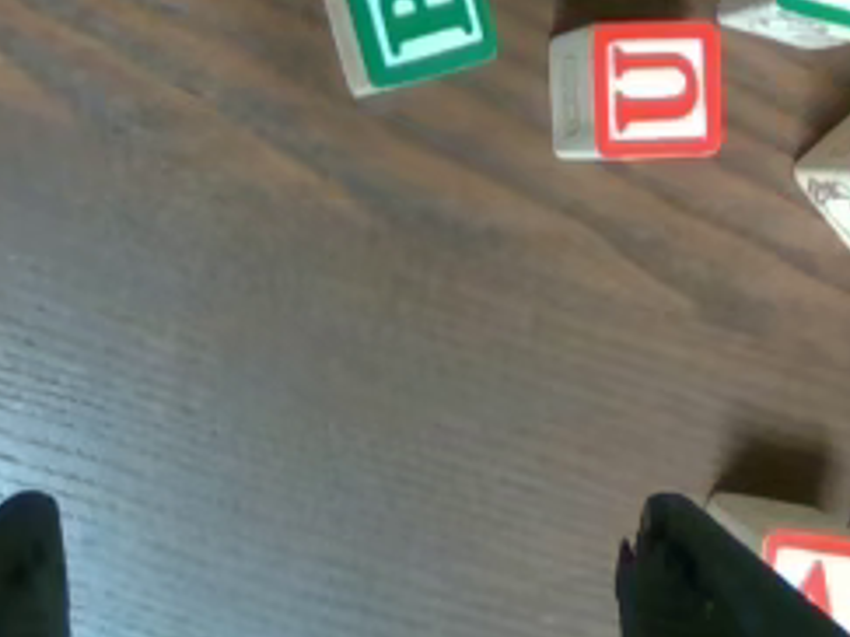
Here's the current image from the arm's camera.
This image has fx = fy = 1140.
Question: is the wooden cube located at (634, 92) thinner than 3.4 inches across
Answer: yes

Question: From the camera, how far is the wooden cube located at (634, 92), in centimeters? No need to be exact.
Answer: 25 centimeters

